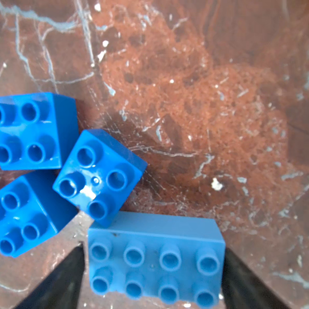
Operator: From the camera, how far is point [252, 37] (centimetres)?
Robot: 8.1 centimetres
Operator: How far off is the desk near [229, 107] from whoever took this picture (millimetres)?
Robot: 87 millimetres
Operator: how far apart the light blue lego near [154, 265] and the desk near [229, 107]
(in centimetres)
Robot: 7.8 centimetres
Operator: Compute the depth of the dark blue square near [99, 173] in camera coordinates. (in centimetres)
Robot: 7.7 centimetres
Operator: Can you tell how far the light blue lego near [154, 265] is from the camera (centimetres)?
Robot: 8.0 centimetres
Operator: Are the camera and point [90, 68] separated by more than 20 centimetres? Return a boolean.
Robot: false
